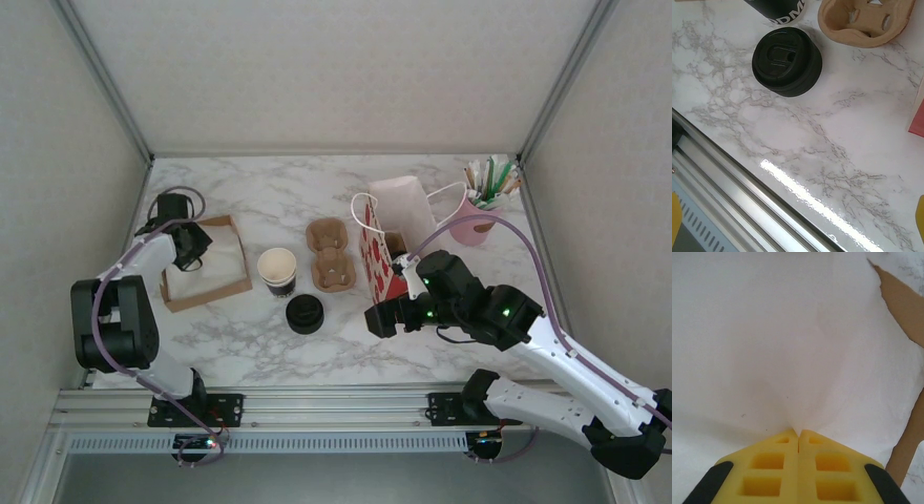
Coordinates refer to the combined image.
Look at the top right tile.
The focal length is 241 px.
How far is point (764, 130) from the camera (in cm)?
35.4
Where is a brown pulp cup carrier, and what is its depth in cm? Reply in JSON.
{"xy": [868, 1], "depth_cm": 31.8}
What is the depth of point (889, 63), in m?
0.30
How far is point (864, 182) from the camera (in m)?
0.28
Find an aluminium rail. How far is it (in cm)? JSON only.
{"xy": [724, 172], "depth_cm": 37.0}
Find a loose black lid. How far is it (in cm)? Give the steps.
Position in the image: (787, 62)
Opposite edges: (762, 37), (811, 87)
Size in the image = sqrt((811 - 762)**2 + (87 - 37)**2) = 70 px
Real size ~ 9.4 cm
Depth = focal length * real size / size in the image = 241 * 9.4 / 70 = 32.4 cm
